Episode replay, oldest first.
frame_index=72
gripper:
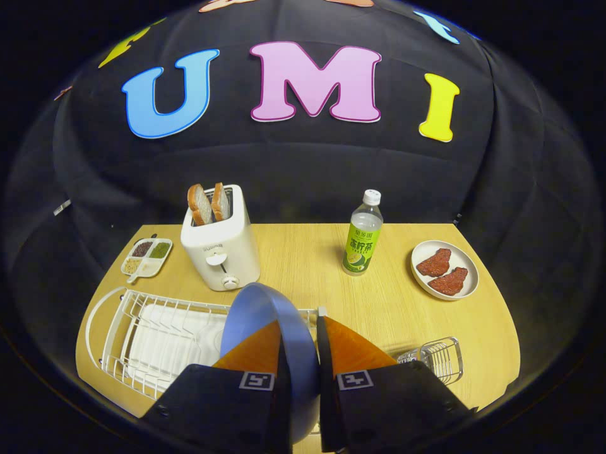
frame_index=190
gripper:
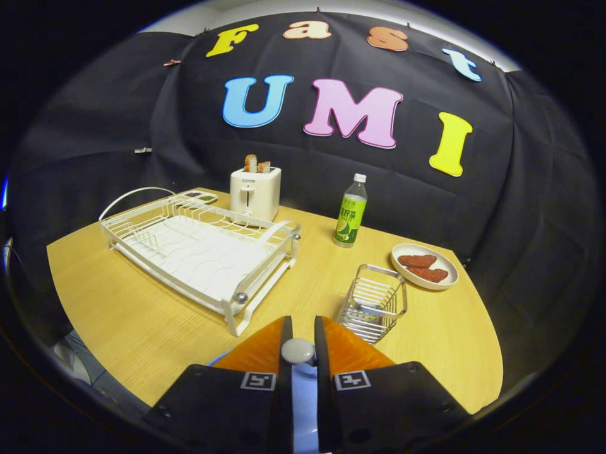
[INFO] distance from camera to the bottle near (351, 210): 19.4 inches.
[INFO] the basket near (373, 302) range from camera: 13.1 inches.
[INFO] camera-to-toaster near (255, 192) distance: 19.8 inches.
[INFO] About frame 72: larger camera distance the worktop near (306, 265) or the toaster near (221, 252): The worktop.
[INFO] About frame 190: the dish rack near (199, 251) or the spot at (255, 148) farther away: The spot at (255, 148).
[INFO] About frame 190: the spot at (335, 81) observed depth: 22.5 inches.
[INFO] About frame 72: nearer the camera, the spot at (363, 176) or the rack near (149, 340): The rack near (149, 340).
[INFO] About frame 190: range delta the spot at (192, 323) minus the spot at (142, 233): -6.6 inches.
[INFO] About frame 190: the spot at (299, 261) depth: 17.3 inches.
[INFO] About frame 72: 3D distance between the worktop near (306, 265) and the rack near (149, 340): 15.8 inches.
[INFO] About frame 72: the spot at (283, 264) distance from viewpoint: 18.1 inches.
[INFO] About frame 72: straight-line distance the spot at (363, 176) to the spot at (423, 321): 18.4 inches.
